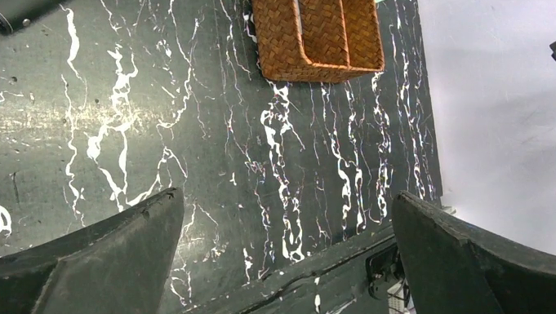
### In this picture, how far from the camera is the point at (x=240, y=12)?
roughly 46.3 cm

### Could you tell me how far apart the point at (x=28, y=294) and the point at (x=277, y=76) really are?
roughly 43.4 cm

### Of the two, the point at (x=277, y=76) and the point at (x=193, y=145), which is closest to the camera?
the point at (x=193, y=145)

### How far from the camera would you say the point at (x=386, y=17) is?
roughly 72.0 cm

### Of the point at (x=28, y=294) and the point at (x=337, y=68), which lies nearer to the camera?
the point at (x=28, y=294)

### How far from the camera would you say the point at (x=284, y=134) is?
roughly 50.0 cm

### Could you tell me how far apart the point at (x=337, y=68) and the point at (x=284, y=134) really are?
roughly 11.6 cm

